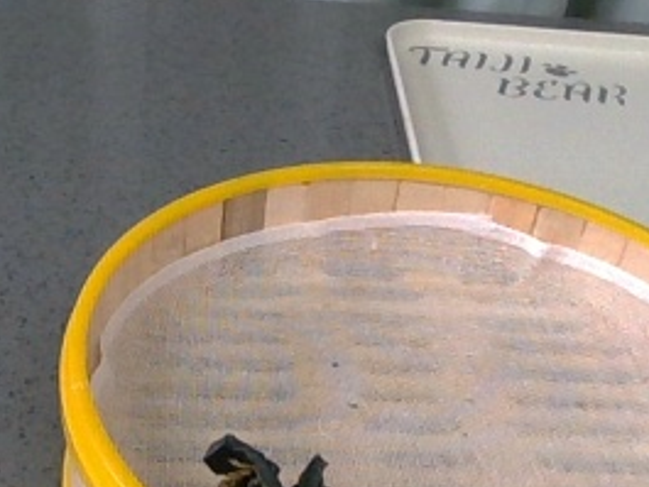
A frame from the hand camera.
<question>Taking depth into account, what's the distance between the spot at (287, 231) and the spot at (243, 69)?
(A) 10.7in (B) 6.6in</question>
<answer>A</answer>
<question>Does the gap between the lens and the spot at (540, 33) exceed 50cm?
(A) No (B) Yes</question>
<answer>B</answer>
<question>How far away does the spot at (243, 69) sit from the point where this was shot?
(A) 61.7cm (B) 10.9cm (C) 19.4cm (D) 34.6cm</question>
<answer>A</answer>
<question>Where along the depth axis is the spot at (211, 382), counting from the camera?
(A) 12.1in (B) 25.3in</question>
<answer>A</answer>
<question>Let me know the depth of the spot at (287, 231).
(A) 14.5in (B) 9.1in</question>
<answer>A</answer>
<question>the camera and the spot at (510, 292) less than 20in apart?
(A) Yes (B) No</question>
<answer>A</answer>
